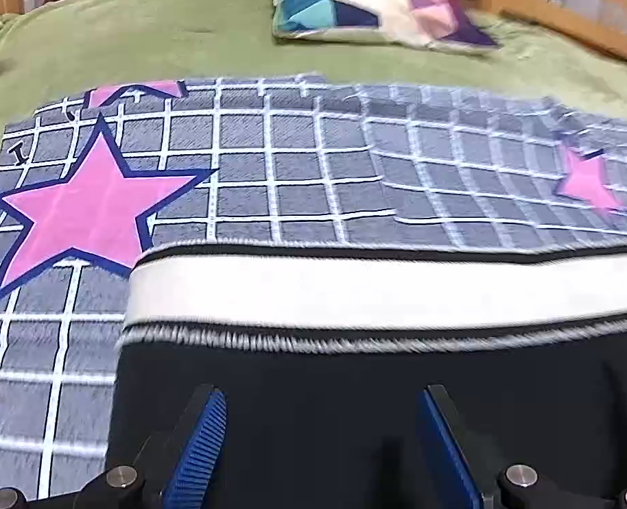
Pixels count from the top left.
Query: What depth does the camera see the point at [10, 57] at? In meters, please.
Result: 0.518 meters.
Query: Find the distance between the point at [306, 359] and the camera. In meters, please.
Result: Roughly 0.153 meters from the viewpoint.
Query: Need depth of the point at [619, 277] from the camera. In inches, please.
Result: Around 7.1 inches.
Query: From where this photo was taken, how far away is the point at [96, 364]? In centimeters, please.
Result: I'd say 20.0 centimeters.
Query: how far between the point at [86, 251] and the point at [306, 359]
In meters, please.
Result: It comes to 0.180 meters.
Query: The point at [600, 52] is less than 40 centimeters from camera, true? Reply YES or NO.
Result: NO
